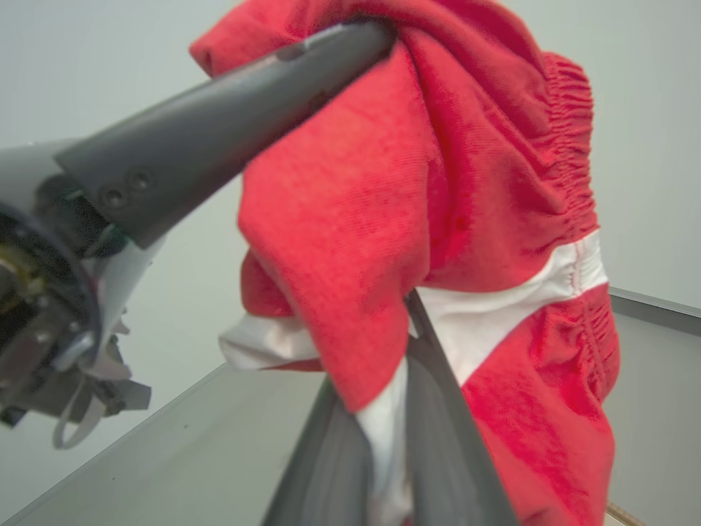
<question>From this vantage point, how far off is the point at (610, 227)?</question>
<answer>roughly 0.663 m</answer>
<question>Estimate how far the point at (149, 194) lies from the point at (610, 227) in the physical scene.</question>
<answer>roughly 0.805 m</answer>
<question>depth from camera for the point at (558, 69)</question>
<answer>roughly 0.108 m</answer>
<question>Estimate how far from the lens the point at (252, 91) is.</question>
<answer>roughly 0.087 m</answer>
<question>the camera and the point at (657, 206) more than 1 m apart? Answer yes or no.</question>
<answer>no</answer>
<question>How far from the camera would you say the point at (149, 194) is?</question>
<answer>roughly 0.083 m</answer>
